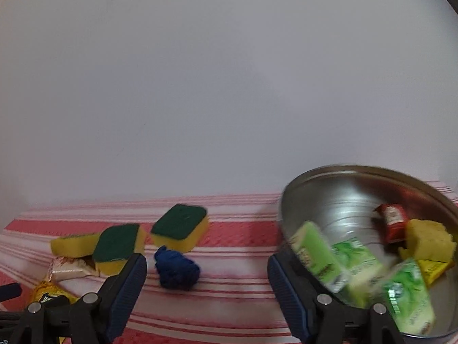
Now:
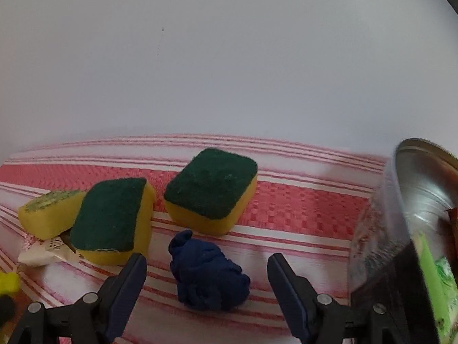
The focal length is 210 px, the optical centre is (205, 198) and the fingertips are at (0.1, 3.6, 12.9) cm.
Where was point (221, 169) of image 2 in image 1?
[184, 214]
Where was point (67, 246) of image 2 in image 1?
[89, 266]
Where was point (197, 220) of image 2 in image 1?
[170, 242]
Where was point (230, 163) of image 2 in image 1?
[189, 211]
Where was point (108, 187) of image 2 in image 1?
[115, 229]
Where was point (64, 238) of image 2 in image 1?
[87, 260]
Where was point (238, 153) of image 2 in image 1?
[198, 205]
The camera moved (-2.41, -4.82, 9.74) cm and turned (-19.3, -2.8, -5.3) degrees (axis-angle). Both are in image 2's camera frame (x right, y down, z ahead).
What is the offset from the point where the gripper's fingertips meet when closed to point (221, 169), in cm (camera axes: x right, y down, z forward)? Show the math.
In image 1: (184, 214)
Lens distortion: small
With the camera's turn undone = (184, 214) rotated by (19.3, 2.8, 5.3) degrees = (196, 140)
Disparity in y = 140 - 169 = -29 px
Pixels from centre = 140 - 198 = -58 px
Depth = (focal length * move down - pixels from centre * move ahead) / disparity = (210 * (-4.82) - (-58) * 9.74) / (-29) = (-1012.2 - (-564.92)) / (-29) = -447.28 / (-29) = 15.4 cm
Right of the camera = (x - centre x) * depth / focal length = (221 - 205) * 15.4 / 210 = 1.2 cm
Down from the camera = (y - centre y) * depth / focal length = (169 - 198) * 15.4 / 210 = -2.1 cm
From the fingertips = (right, down, depth) - fingertips = (1.2, -2.1, 15.4) - (0.1, 3.6, 12.9) = (1.1, -5.7, 2.5) cm
Would the fingertips close on that exact spot? no
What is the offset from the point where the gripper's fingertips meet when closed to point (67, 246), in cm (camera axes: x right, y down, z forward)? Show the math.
In image 1: (89, 266)
Lens distortion: noticeable, but triangulation still works here
With the camera's turn undone = (89, 266) rotated by (19.3, 2.8, 5.3) degrees = (104, 183)
Disparity in y = 183 - 246 = -63 px
Pixels from centre = 183 - 198 = -15 px
Depth = (focal length * move down - pixels from centre * move ahead) / disparity = (210 * (-4.82) - (-15) * 9.74) / (-63) = (-1012.2 - (-146.1)) / (-63) = -866.1 / (-63) = 13.7 cm
Right of the camera ≈ -11.0 cm
Down from the camera ≈ 3.8 cm
From the fingertips = (right, down, depth) - fingertips = (-11.0, 3.8, 13.7) - (0.1, 3.6, 12.9) = (-11.1, 0.2, 0.8) cm
Would the fingertips close on that exact spot? no
